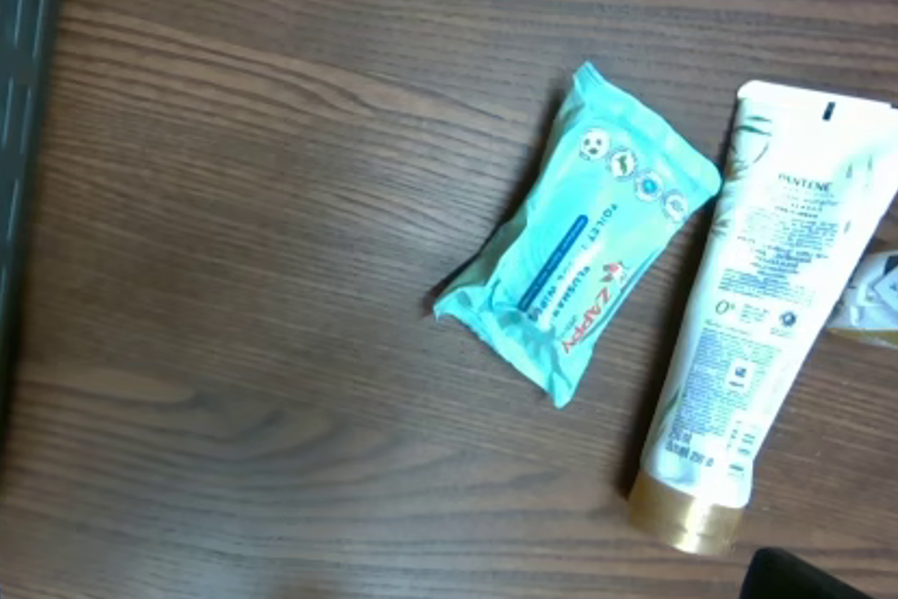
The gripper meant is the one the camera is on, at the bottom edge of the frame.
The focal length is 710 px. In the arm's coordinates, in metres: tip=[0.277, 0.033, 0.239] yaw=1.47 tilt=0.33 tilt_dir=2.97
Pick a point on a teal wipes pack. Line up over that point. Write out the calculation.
Teal wipes pack: at (625, 181)
Where the gripper would land: (344, 342)
Error right in the image ≈ 0.121 m
Error up in the image ≈ 0.076 m
Image right, in the arm's axes = (cos(yaw), sin(yaw)) = (cos(1.47), sin(1.47)) = (0.101, 0.995)
Image up, in the arm's axes = (-sin(yaw), cos(yaw)) = (-0.995, 0.101)
Move = error right * image right + error up * image up = 0.121 * (0.101, 0.995) + 0.076 * (-0.995, 0.101) = (-0.063, 0.128) m
Target = tip + move = (0.277, 0.033) + (-0.063, 0.128) = (0.214, 0.161) m
Distance to move = sqrt((-0.063)^2 + 0.128^2) = 0.143 m
Lined up before moving (within 0.02 m)? 0.143 >= 0.02, so no
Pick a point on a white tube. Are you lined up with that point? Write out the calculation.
White tube: at (823, 148)
Where the gripper would land: (344, 342)
Error right in the image ≈ 0.216 m
Error up in the image ≈ 0.092 m
Image right, in the arm's axes = (cos(yaw), sin(yaw)) = (cos(1.47), sin(1.47)) = (0.101, 0.995)
Image up, in the arm's axes = (-sin(yaw), cos(yaw)) = (-0.995, 0.101)
Move = error right * image right + error up * image up = 0.216 * (0.101, 0.995) + 0.092 * (-0.995, 0.101) = (-0.070, 0.224) m
Target = tip + move = (0.277, 0.033) + (-0.070, 0.224) = (0.207, 0.257) m
Distance to move = sqrt((-0.070)^2 + 0.224^2) = 0.235 m
Lined up (within 0.02 m)? 0.235 >= 0.02, so no
